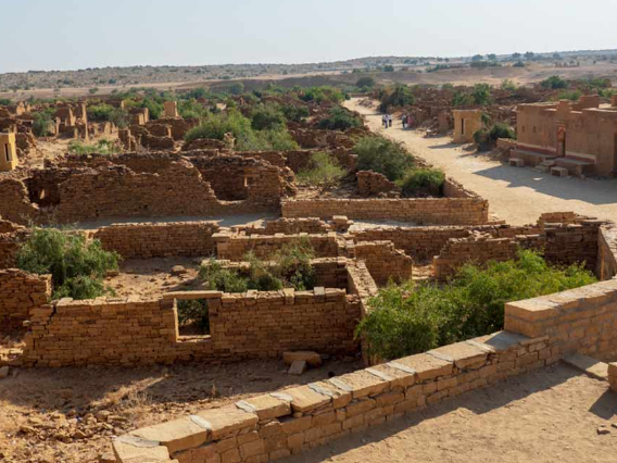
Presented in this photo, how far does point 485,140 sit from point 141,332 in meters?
27.1

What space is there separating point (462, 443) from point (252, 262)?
6.02 meters

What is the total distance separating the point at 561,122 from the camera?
27.4 m

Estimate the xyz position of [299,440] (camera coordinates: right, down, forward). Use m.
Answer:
(-0.07, 1.49, 5.36)

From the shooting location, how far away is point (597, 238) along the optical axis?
12.6 meters

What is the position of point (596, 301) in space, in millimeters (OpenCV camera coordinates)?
(2654, 646, 7070)

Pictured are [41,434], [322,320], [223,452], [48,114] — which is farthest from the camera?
[48,114]

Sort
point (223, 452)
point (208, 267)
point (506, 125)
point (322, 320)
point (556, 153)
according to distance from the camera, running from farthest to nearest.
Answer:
point (506, 125)
point (556, 153)
point (208, 267)
point (322, 320)
point (223, 452)

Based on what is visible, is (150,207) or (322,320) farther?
(150,207)

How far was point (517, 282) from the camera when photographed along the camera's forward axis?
8263 millimetres

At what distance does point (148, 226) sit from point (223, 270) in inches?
167

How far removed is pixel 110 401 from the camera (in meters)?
8.35

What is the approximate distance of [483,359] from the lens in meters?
6.32

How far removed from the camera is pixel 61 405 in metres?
8.32

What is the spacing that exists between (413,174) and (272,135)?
9.50m

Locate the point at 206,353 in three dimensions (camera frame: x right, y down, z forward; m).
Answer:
(-1.27, 1.53, 9.36)

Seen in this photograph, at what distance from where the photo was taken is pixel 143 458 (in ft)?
15.1

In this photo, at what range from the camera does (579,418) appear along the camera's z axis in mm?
5917

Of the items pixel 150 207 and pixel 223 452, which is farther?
pixel 150 207

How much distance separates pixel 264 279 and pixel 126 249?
481cm

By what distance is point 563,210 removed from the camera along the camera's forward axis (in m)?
19.1

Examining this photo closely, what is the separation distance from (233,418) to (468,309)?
12.5 feet

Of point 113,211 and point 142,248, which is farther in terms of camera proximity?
point 113,211
